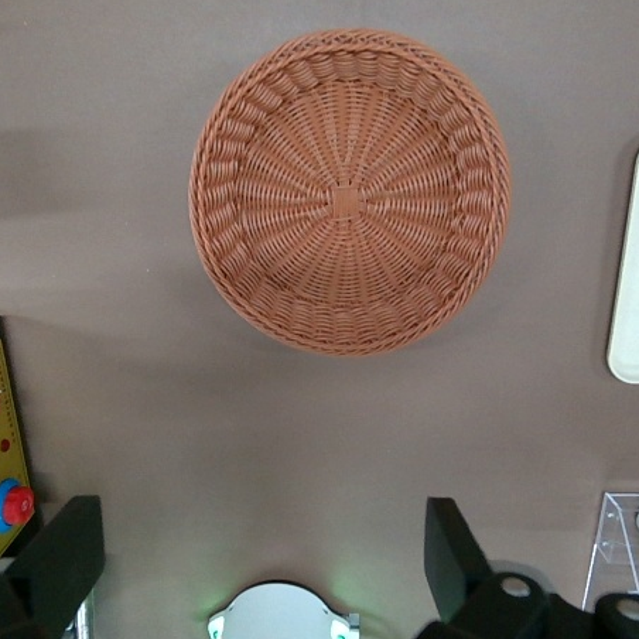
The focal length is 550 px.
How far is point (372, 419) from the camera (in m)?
0.633
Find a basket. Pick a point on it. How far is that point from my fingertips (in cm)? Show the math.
Where the fingertips would meet: pixel (268, 505), depth: about 16.3 cm
Basket: pixel (351, 180), depth: about 53.3 cm
Ahead = object depth - fingertip depth = 53.3 - 16.3 = 37.0 cm
Right of the fingertips: about 5.3 cm
Down from the fingertips: about -19.8 cm
Total distance = sqrt(ahead^2 + right^2 + down^2) = sqrt(37.0^2 + 5.3^2 + (-19.8)^2) = 42.3 cm
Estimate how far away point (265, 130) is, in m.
0.523
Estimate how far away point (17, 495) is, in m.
0.635
